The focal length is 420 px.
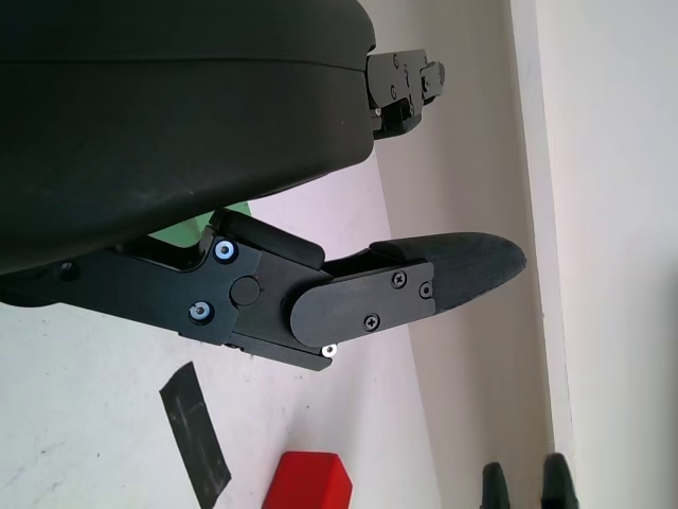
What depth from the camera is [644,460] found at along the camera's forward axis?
712mm

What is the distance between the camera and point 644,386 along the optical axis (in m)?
0.67

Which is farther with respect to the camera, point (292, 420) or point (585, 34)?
point (585, 34)

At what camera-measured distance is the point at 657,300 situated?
61.4 centimetres

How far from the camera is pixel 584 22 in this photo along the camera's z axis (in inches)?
20.64

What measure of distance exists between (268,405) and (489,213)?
19.01 inches

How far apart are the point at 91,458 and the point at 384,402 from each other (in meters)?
0.46

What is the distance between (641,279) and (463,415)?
395 millimetres

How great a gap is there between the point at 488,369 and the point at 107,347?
2.274 ft

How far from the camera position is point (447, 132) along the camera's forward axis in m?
0.63

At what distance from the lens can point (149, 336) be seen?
8.55 inches

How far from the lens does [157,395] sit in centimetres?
21.8

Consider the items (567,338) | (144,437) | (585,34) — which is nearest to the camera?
(144,437)

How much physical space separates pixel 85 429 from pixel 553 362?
27.58 inches

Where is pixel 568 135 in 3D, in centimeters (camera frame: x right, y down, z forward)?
(31.9, -16.1, 57.4)

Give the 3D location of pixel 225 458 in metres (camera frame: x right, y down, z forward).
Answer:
(-0.073, 0.132, 0.263)

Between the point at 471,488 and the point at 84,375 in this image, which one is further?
the point at 471,488

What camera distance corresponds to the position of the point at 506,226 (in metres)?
0.66

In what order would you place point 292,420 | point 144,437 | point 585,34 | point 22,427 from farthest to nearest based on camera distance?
point 585,34, point 292,420, point 144,437, point 22,427

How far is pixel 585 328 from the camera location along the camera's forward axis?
661 millimetres

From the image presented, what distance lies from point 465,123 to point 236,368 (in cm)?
50.4

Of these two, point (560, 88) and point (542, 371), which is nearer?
point (560, 88)

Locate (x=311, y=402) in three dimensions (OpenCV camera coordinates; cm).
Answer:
(-2.5, 14.0, 38.2)
